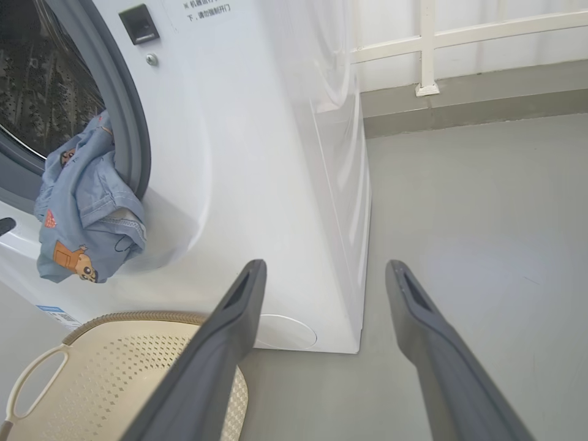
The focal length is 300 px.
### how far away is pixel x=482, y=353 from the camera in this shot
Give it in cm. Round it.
36 cm

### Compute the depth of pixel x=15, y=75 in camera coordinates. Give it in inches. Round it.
18 in

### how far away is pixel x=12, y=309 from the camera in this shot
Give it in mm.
730 mm

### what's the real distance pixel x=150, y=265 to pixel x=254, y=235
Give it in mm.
158 mm

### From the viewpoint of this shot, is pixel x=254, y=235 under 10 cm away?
No

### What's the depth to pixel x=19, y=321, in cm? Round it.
69 cm

